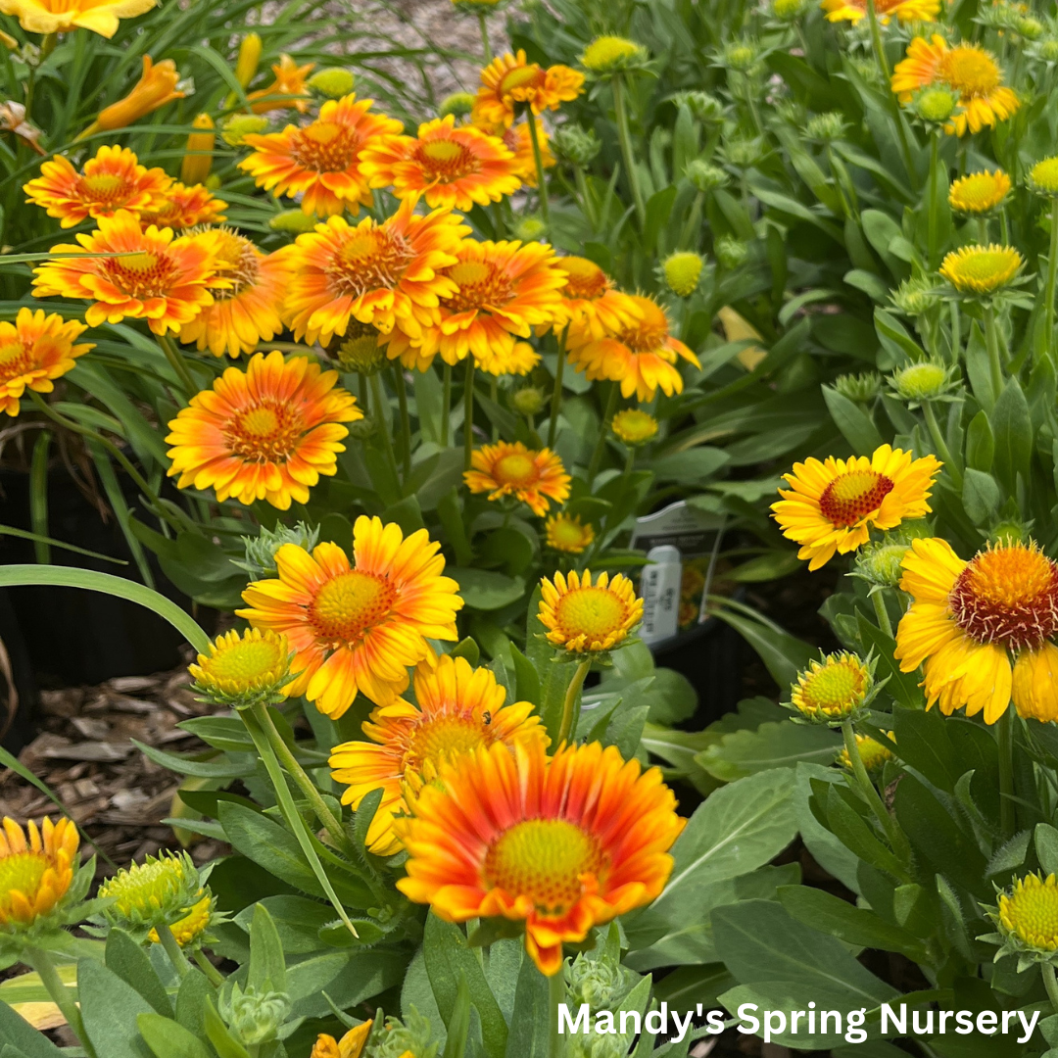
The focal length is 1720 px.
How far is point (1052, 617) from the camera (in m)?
0.48
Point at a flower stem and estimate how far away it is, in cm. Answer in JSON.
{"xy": [301, 777], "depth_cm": 50.4}
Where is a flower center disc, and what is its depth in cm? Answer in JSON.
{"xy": [543, 862], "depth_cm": 39.8}
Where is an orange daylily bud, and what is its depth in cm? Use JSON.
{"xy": [143, 95], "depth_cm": 77.6}
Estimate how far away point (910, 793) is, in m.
0.54
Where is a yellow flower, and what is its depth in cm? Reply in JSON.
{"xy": [541, 842], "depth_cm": 40.2}
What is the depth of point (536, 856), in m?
0.40
